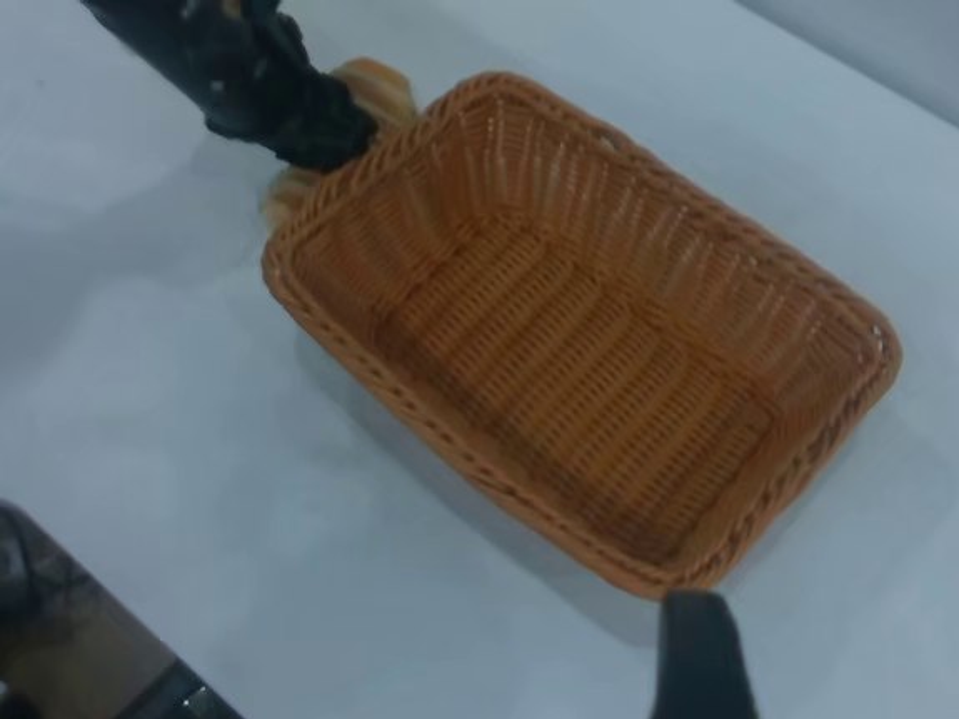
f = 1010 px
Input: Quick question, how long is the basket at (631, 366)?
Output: Looks like 11.4 in.
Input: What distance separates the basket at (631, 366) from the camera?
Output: It's roughly 23.4 in from the lens.
